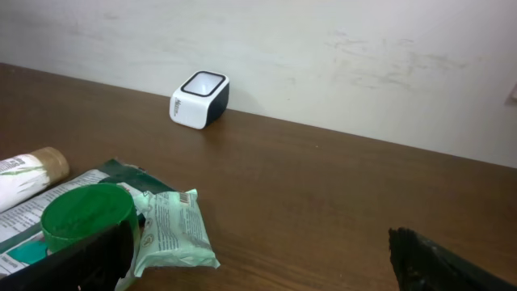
Horizontally in the camera view, the space between the green lid and the pale green wipes packet seen at x=174, y=243 lies on which side of the pale green wipes packet seen at x=174, y=243, right or left?
=> left
Does a tool sliding straight from the green lid to the pale green wipes packet seen at x=174, y=243 move toward the image's right edge?
=> yes
